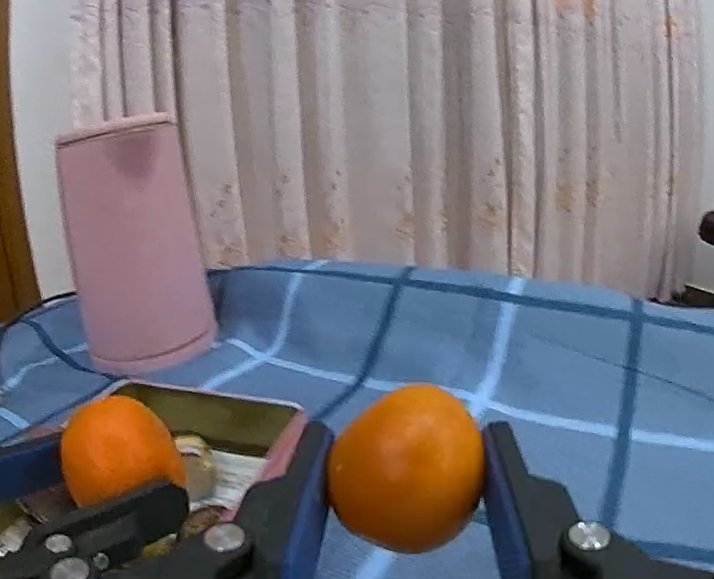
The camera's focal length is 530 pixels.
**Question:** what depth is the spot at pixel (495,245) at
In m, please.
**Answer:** 1.470

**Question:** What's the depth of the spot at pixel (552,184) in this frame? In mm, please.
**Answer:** 1616

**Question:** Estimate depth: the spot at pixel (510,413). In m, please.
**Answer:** 0.347

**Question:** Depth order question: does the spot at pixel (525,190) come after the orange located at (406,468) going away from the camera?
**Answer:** Yes

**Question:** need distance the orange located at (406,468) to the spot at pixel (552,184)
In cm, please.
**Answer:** 168.7

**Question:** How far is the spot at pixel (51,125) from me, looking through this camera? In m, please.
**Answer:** 0.969

